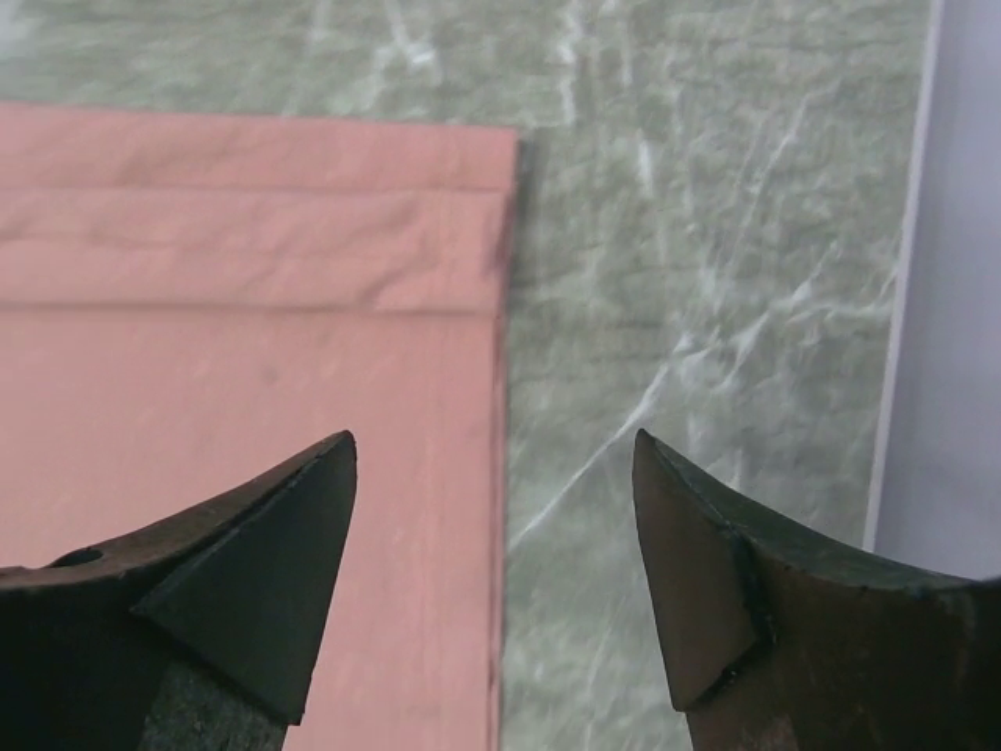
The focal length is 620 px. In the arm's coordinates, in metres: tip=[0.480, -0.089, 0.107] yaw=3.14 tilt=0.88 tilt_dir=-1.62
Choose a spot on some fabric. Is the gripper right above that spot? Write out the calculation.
Fabric: at (230, 290)
Where the gripper would land: (489, 420)
Offset right in the image ≈ -0.099 m
Offset up in the image ≈ 0.050 m
Image right, in the arm's axes = (cos(yaw), sin(yaw)) = (cos(3.14), sin(3.14)) = (-1.000, 0.002)
Image up, in the arm's axes = (-sin(yaw), cos(yaw)) = (-0.002, -1.000)
Move = offset right × image right + offset up × image up = -0.099 × (-1.000, 0.002) + 0.050 × (-0.002, -1.000) = (0.099, -0.050) m
New position = tip + move = (0.480, -0.089) + (0.099, -0.050) = (0.579, -0.139) m
Length of the move = √(0.099² + (-0.050)²) = 0.111 m
Lined up (within 0.02 m)? 0.111 ≥ 0.02, so no
